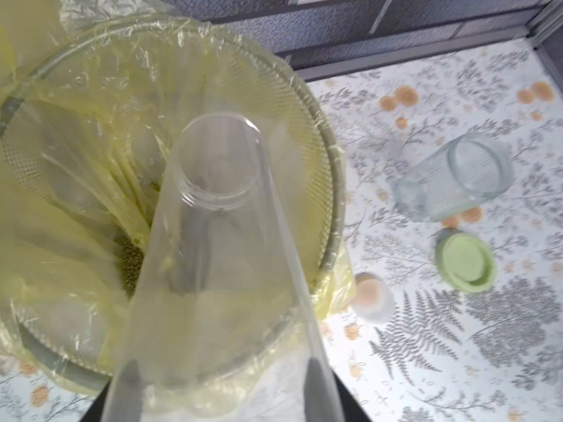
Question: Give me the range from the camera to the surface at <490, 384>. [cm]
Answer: 50.2 cm

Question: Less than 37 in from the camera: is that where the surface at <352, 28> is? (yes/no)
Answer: yes

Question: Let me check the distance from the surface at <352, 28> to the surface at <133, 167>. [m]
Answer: 0.441 m

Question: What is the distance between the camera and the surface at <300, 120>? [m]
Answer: 0.241 m

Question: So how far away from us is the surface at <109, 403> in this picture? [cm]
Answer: 7.1 cm

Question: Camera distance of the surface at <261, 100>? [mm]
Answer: 259 mm

